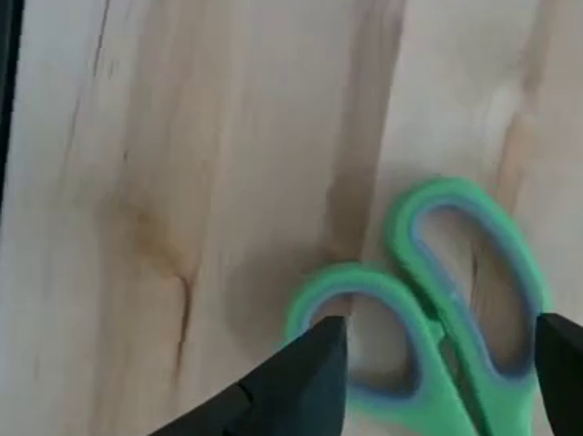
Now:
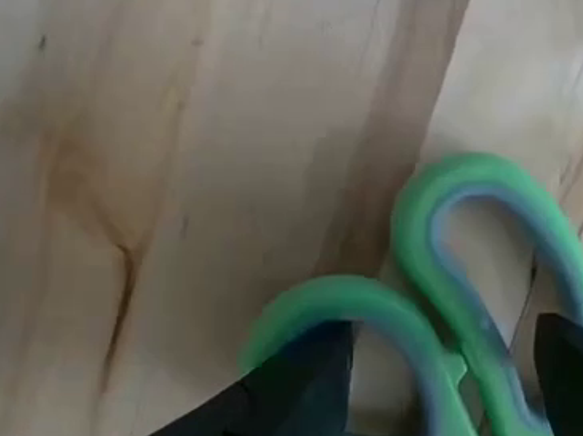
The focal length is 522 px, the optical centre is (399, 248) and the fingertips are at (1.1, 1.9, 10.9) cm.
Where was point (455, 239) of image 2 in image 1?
[427, 237]
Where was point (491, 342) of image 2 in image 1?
[459, 310]
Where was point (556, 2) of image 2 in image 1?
[456, 72]
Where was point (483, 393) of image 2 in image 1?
[457, 352]
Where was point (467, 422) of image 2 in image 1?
[445, 374]
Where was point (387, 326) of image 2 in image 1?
[384, 297]
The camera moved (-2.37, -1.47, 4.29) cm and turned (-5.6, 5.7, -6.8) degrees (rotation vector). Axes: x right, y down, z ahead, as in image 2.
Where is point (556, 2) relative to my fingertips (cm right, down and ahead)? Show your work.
Same point in image 1: (456, 72)
Lens distortion: small
Without the rotation = (456, 72) rotated by (5.6, -5.7, 6.8) degrees = (429, 20)
Parallax in x = 429 - 556 = -127 px
Pixels from centre = 429 - 399 = 30 px
Depth = (focal length * move right - pixels from centre * move ahead) / parallax = (522 * (-2.37) - 30 * 4.29) / (-127) = (-1237.14 - 128.7) / (-127) = -1365.84 / (-127) = 10.8 cm
Right of the camera = (x - centre x) * depth / focal length = (556 - 399) * 10.8 / 522 = 3.2 cm
Down from the camera = (y - centre y) * depth / focal length = (2 - 248) * 10.8 / 522 = -5.1 cm
From the fingertips = (right, down, depth) - fingertips = (3.2, -5.1, 10.8) - (1.1, 1.9, 10.9) = (2.1, -7.0, -0.1) cm
Between the fingers? no
